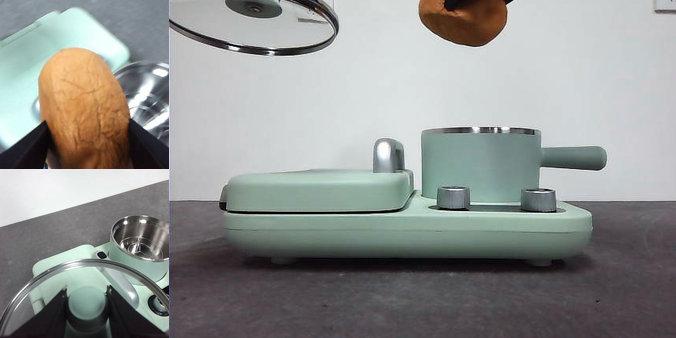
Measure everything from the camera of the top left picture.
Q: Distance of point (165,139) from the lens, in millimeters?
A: approximately 299 mm
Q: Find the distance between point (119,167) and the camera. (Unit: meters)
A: approximately 0.106 m
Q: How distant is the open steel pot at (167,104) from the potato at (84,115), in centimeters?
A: approximately 23.9 cm
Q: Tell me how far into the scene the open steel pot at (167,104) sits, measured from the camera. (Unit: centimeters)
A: approximately 30.3 cm
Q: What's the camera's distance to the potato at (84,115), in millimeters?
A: approximately 101 mm
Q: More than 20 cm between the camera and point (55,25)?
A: yes
